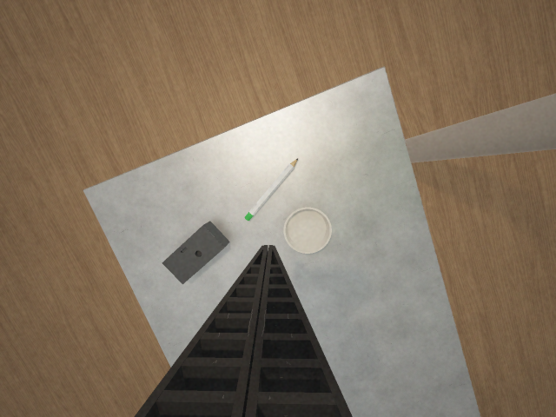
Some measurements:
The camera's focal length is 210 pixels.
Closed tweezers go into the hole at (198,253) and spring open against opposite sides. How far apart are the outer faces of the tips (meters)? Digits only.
0.01
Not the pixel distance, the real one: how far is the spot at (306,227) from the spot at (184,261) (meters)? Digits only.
0.20
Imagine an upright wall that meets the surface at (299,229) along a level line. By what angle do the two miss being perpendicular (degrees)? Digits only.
0
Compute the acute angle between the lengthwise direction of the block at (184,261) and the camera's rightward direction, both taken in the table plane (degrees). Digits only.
42
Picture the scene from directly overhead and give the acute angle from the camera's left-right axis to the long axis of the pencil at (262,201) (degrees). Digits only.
50
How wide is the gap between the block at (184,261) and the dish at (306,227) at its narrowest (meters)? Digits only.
0.09
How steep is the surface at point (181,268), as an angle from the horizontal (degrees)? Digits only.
0
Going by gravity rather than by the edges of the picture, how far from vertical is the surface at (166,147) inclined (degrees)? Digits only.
90
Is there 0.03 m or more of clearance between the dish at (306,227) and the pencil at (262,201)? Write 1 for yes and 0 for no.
1
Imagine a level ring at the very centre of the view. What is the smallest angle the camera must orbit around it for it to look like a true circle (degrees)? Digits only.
10
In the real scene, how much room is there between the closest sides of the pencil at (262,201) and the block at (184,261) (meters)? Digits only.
0.05
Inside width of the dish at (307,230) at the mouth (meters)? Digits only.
0.07
